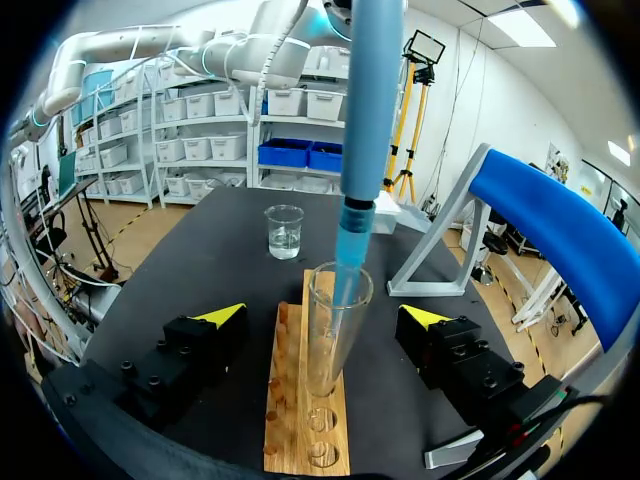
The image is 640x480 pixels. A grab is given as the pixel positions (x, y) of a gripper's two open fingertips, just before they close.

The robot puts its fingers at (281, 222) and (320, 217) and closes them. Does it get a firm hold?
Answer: No

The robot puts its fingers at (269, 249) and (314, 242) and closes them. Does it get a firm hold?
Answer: No

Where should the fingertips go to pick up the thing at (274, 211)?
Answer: [[259, 227], [308, 228]]

